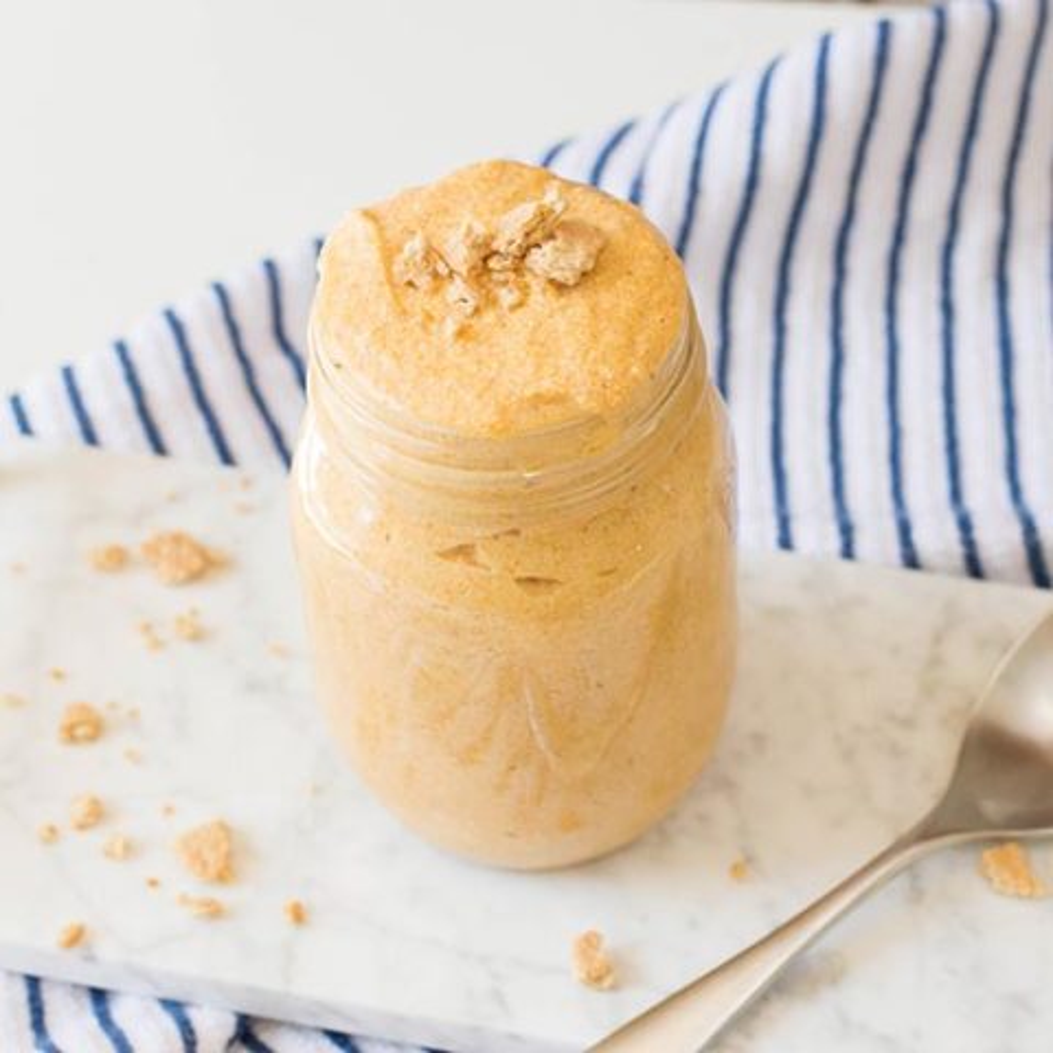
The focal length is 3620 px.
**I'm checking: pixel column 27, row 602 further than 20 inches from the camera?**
yes

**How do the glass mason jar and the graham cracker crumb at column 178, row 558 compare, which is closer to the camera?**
the glass mason jar

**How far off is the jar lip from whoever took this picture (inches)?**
about 26.0 inches

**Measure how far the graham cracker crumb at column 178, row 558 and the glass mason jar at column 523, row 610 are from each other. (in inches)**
about 5.7 inches

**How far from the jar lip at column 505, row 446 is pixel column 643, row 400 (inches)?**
about 1.1 inches

